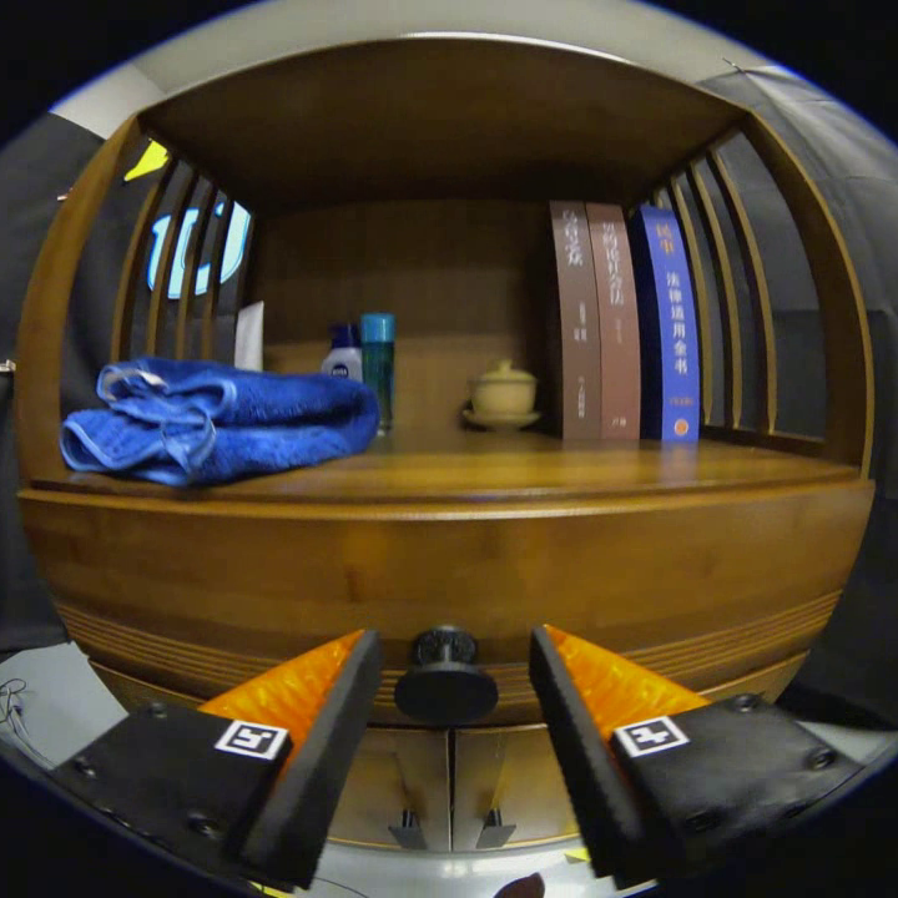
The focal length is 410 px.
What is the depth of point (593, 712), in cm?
8.2
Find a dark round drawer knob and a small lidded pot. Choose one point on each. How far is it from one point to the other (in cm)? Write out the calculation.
Dark round drawer knob: at (447, 681), depth ≈ 12.1 cm
Small lidded pot: at (503, 393), depth ≈ 40.4 cm
Difference in the image plane ≈ 17.5 cm
Depth difference = 40.4 − 12.1 = 28.3 cm
Distance = √(difference in the image plane² + depth difference²) = √(17.5² + 28.3²) = 33.3 cm
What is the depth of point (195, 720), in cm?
6.2
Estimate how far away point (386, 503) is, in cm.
16.5
